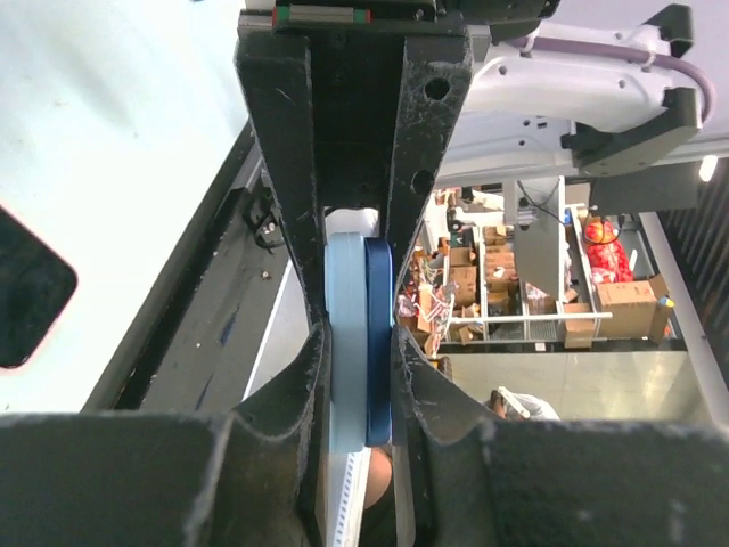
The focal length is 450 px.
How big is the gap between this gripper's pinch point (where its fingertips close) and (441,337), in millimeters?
4091

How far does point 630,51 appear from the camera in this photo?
0.300 m

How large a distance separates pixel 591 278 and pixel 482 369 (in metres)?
1.403

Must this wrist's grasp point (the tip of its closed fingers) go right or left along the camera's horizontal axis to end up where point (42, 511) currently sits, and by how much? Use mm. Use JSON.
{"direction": "left", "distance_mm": 20}

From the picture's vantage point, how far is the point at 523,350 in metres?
4.503

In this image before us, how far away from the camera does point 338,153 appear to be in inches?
6.92

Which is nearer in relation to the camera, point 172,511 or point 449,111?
point 172,511

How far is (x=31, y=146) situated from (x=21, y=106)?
0.076ft

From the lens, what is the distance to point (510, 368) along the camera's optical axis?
451.0 centimetres

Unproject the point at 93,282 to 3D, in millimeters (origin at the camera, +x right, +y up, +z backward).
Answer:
(-190, -4, -305)

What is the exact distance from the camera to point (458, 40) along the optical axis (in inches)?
5.26

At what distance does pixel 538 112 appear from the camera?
326 millimetres

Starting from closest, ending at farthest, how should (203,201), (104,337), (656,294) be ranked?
(104,337)
(203,201)
(656,294)

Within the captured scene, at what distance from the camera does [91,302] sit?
0.302m

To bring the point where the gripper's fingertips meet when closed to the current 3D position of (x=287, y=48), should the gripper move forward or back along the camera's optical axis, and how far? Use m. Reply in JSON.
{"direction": "back", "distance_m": 0.019}

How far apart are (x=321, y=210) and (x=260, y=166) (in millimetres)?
390

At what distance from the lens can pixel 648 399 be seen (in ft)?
13.574

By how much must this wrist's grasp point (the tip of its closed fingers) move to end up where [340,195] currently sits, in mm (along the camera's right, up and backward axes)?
(-10, 53, -44)

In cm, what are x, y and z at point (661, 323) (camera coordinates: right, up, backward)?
(275.6, -43.5, -415.0)

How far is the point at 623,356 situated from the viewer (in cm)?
428.9

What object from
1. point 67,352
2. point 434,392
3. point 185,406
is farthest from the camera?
point 185,406

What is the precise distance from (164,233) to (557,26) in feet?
1.100

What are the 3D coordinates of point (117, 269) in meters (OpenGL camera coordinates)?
(-0.184, 0.005, -0.325)

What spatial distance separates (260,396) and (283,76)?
0.097 metres

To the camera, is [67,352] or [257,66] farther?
[67,352]

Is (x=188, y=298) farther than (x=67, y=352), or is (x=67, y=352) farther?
(x=188, y=298)

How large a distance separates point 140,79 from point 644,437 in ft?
1.376
